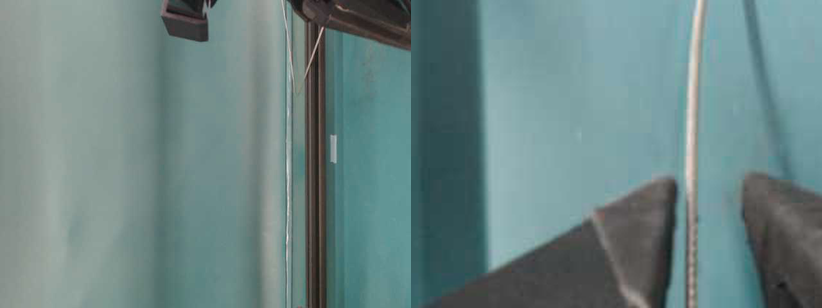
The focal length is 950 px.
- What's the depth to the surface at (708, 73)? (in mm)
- ~195 millimeters.
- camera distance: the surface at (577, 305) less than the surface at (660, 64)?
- Yes.
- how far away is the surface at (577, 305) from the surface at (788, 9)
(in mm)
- ~122 millimeters.
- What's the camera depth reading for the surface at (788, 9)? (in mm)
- ~196 millimeters.
